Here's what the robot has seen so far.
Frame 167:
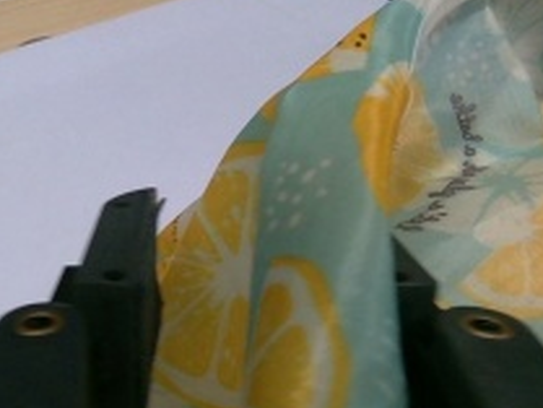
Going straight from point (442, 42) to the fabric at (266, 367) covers 9.6 centimetres.
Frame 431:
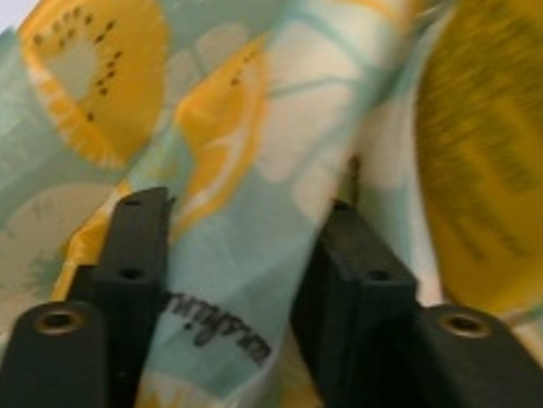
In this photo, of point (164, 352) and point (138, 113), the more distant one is point (138, 113).
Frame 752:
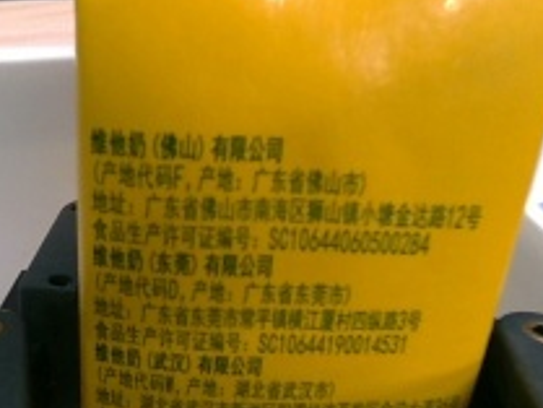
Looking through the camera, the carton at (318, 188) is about 4.9 centimetres away.
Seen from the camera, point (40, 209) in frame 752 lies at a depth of 11.9 centimetres.
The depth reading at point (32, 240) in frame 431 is 9.1 centimetres.
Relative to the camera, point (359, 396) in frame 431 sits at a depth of 7.7 centimetres.
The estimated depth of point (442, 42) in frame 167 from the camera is 13.8 centimetres.
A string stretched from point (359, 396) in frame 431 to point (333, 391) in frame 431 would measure 0.4 centimetres.
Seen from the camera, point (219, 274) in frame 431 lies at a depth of 6.9 centimetres.
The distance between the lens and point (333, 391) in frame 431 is 7.8 centimetres.
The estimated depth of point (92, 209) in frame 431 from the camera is 9.2 centimetres.
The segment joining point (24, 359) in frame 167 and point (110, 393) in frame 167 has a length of 1.8 centimetres.
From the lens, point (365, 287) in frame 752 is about 5.3 centimetres away.
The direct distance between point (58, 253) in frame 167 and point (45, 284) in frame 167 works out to 1.7 centimetres.
